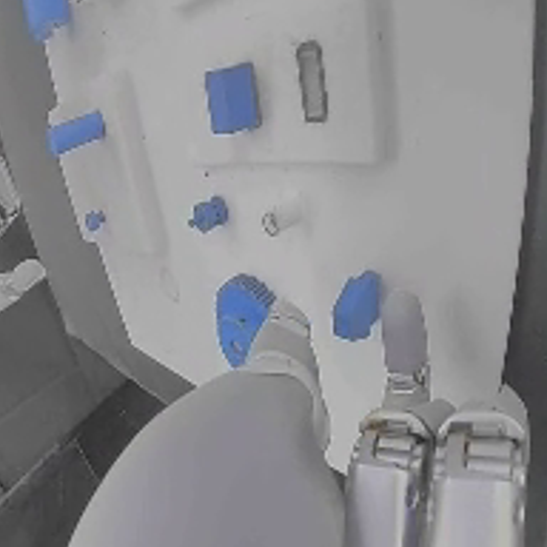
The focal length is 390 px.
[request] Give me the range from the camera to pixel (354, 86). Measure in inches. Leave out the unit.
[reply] 5.2
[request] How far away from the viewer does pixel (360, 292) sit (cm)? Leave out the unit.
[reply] 15.5
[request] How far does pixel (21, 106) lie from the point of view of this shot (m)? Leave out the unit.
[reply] 0.449
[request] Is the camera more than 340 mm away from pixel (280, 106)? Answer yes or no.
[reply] No.
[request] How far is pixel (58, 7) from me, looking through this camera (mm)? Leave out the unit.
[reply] 254
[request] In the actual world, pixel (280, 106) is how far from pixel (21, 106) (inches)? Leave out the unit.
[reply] 18.1
